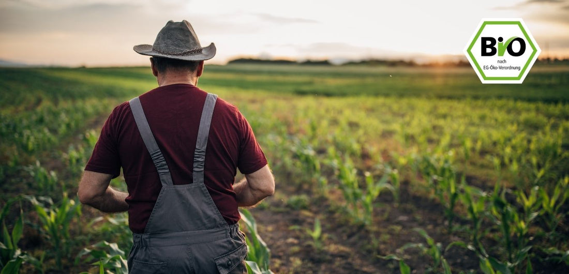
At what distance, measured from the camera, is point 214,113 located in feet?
6.32

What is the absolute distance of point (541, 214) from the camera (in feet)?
16.8

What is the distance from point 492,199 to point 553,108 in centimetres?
1452

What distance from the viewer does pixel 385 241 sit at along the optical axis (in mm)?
4914

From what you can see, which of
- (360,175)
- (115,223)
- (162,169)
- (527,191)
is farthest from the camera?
(360,175)

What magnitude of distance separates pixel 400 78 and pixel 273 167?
50571 millimetres

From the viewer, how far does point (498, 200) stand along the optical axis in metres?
4.08

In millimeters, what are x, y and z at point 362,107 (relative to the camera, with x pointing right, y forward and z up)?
(4153, 19469, 1549)

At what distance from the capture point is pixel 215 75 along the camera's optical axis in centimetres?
7075

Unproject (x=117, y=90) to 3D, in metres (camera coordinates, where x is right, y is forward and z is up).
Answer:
(-14.45, 31.83, 4.06)

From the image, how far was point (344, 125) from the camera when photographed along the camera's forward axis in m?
11.5

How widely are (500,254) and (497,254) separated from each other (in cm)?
3

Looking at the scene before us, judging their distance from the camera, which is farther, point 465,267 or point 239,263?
point 465,267

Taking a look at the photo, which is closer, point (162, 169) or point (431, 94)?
point (162, 169)

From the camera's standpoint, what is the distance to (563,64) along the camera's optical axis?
2983 centimetres

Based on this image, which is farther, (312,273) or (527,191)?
(527,191)

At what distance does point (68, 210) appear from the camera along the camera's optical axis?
13.2ft

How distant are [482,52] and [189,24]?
27.0 ft

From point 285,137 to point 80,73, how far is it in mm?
60346

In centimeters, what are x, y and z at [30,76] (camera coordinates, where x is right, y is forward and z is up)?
(-3028, 4375, 718)

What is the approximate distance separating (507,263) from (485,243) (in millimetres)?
1509

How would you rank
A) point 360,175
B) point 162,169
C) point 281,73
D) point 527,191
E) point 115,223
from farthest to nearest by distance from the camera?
point 281,73 → point 360,175 → point 527,191 → point 115,223 → point 162,169

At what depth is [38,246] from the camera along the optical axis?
4598 millimetres
